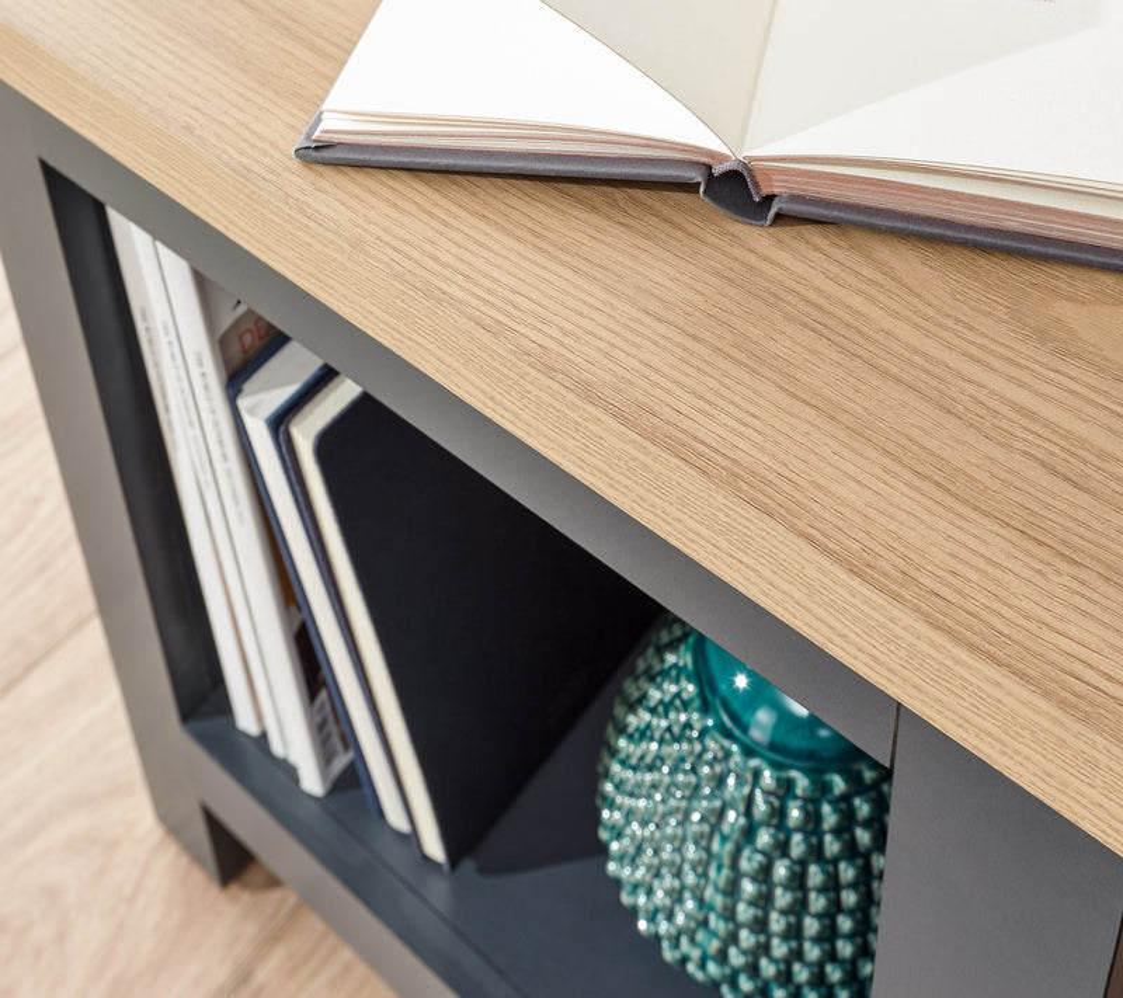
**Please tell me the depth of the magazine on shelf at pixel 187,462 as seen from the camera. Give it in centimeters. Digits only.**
89.7

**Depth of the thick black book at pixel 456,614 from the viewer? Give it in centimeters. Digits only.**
90.1

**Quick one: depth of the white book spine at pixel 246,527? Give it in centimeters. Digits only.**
89.3

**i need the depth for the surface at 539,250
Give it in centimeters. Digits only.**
65.3

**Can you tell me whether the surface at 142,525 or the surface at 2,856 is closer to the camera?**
surface at 142,525

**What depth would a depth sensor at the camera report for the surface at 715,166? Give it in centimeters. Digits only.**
65.5

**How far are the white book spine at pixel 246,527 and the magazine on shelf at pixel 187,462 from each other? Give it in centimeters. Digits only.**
3.8

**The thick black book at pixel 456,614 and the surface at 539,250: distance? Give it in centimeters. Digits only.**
28.1

